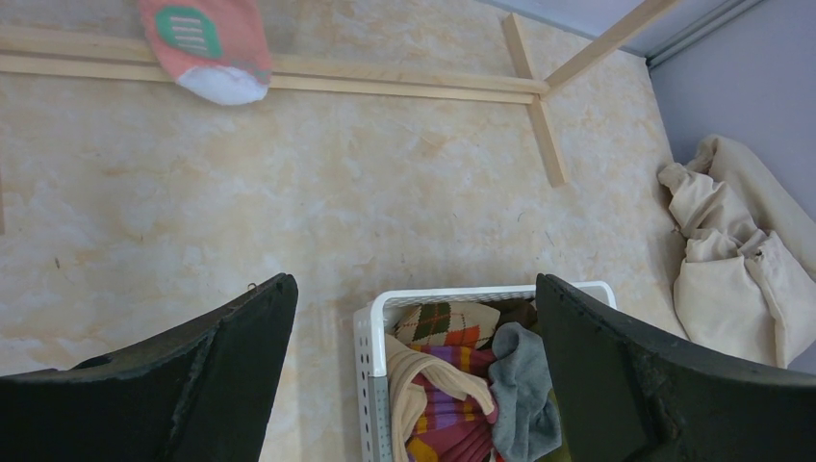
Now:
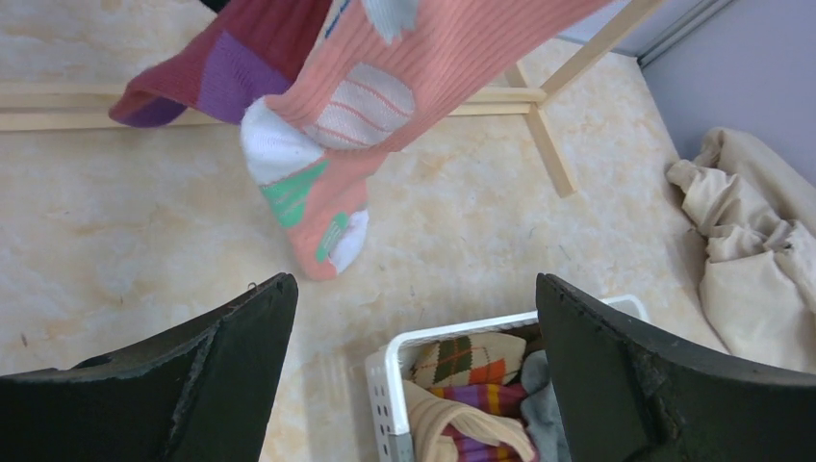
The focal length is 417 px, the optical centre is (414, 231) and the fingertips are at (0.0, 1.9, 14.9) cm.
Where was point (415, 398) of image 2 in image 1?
[394, 350]
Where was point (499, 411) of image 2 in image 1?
[469, 370]
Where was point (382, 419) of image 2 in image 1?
[364, 366]
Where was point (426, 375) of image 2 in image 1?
[407, 333]
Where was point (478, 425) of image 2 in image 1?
[448, 378]
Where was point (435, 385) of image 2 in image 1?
[414, 342]
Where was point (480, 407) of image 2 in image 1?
[452, 363]
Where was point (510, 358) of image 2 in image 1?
[484, 326]
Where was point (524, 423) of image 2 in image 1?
[489, 381]
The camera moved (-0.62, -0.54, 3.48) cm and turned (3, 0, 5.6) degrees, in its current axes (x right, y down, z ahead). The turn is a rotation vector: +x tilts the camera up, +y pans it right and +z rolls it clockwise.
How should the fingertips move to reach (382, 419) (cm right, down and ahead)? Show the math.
Same point in image 1: (364, 366)
Lens distortion: small
Without the rotation = (364, 366) rotated by (-3, 0, -5.6) degrees = (378, 395)
Parallax in y = 395 - 419 = -24 px
Pixels from centre = 395 - 231 = 164 px
Depth = (focal length * move down - pixels from centre * move ahead) / parallax = (417 * (-0.54) - 164 * 3.48) / (-24) = (-225.18 - 570.72) / (-24) = -795.9 / (-24) = 33.2 cm
Right of the camera = (x - centre x) * depth / focal length = (382 - 414) * 33.2 / 417 = -2.5 cm
Down from the camera = (y - centre y) * depth / focal length = (419 - 231) * 33.2 / 417 = 15.0 cm
From the fingertips = (right, down, depth) - fingertips = (-2.5, 15.0, 33.2) - (0.0, 1.9, 14.9) = (-2.5, 13.1, 18.3) cm
Would the fingertips close on that exact spot? no
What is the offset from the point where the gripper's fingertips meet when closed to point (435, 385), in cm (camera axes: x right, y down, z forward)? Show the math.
Same point in image 1: (414, 342)
Lens distortion: small
Without the rotation = (414, 342) rotated by (-3, 0, -5.6) degrees = (426, 365)
Parallax in y = 365 - 385 = -20 px
Pixels from centre = 365 - 231 = 134 px
Depth = (focal length * move down - pixels from centre * move ahead) / parallax = (417 * (-0.54) - 134 * 3.48) / (-20) = (-225.18 - 466.32) / (-20) = -691.5 / (-20) = 34.6 cm
Right of the camera = (x - centre x) * depth / focal length = (435 - 414) * 34.6 / 417 = 1.7 cm
Down from the camera = (y - centre y) * depth / focal length = (385 - 231) * 34.6 / 417 = 12.8 cm
From the fingertips = (right, down, depth) - fingertips = (1.7, 12.8, 34.6) - (0.0, 1.9, 14.9) = (1.7, 10.9, 19.7) cm
Would the fingertips close on that exact spot? no
